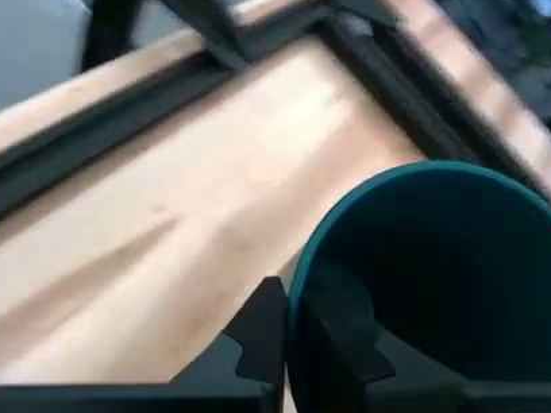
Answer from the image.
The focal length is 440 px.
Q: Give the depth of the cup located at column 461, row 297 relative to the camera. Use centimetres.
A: 14.4 centimetres
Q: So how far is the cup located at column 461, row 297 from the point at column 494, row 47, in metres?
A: 2.654 metres
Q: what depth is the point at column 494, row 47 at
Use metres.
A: 2.399 metres
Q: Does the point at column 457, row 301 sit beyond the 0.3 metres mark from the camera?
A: Nope
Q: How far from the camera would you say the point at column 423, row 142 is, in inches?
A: 14.0 inches
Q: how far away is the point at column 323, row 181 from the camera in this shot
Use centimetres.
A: 29.0 centimetres
